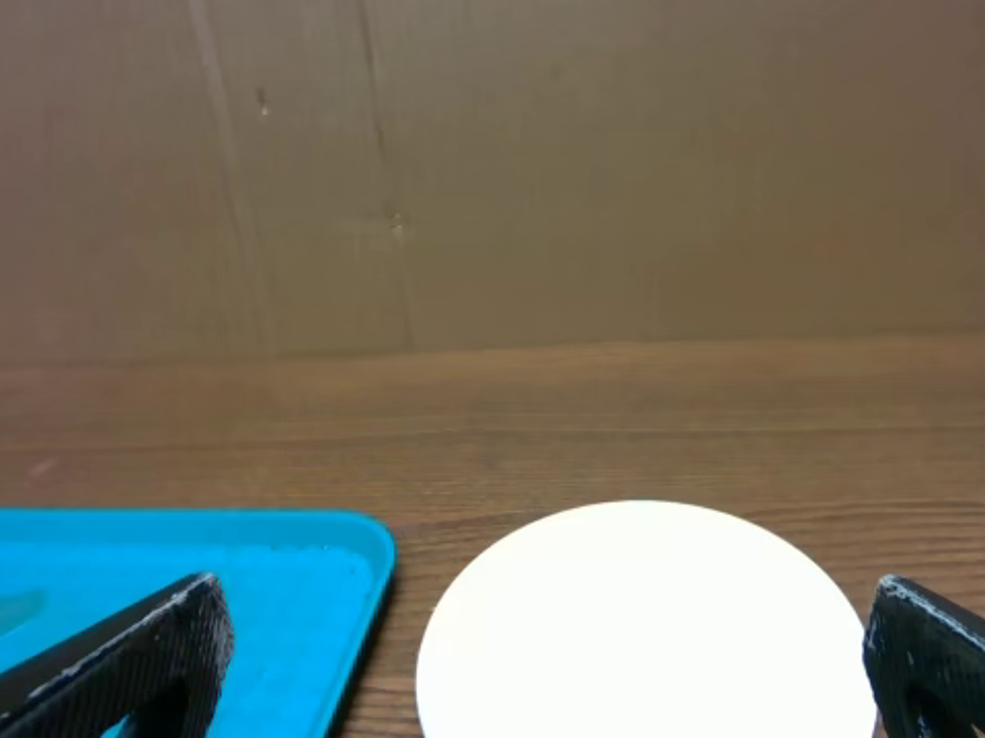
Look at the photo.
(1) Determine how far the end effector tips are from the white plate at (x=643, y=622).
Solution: 0.237 meters.
